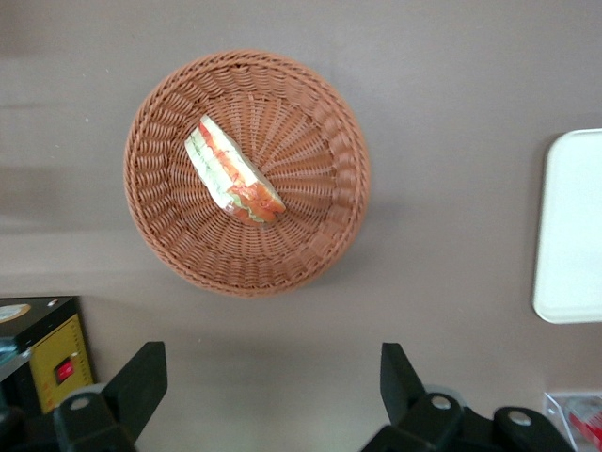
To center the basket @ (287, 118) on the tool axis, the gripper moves 6 millimeters to the left and 142 millimeters up.
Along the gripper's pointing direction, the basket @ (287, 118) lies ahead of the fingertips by 319 millimeters.
